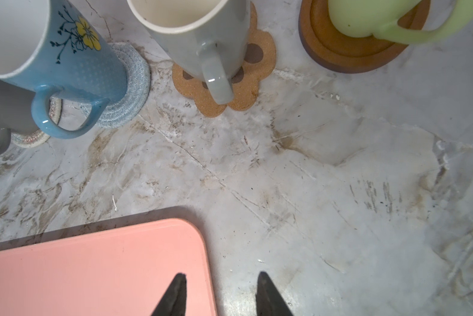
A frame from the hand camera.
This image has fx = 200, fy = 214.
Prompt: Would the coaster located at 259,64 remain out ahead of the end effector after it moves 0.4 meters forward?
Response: No.

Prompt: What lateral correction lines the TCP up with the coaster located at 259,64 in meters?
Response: 0.042 to the right

